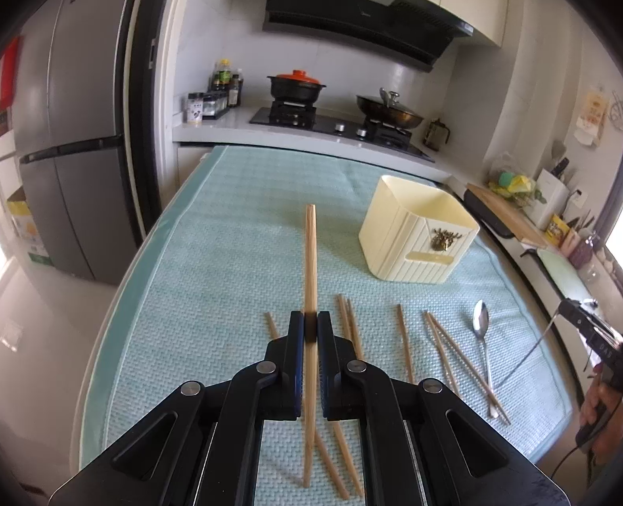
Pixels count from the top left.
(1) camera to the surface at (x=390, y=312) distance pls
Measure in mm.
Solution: Its depth is about 330mm.
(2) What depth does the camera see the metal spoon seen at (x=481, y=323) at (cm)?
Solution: 32.3cm from the camera.
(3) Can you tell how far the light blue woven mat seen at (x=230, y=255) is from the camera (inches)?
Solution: Estimated at 13.9in.
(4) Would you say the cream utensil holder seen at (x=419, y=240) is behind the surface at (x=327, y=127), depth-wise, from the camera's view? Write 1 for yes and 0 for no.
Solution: 0
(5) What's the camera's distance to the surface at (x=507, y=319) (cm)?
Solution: 35.9cm from the camera.
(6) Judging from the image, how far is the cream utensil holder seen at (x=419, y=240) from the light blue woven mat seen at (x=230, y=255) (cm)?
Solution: Best guess: 27.4cm.
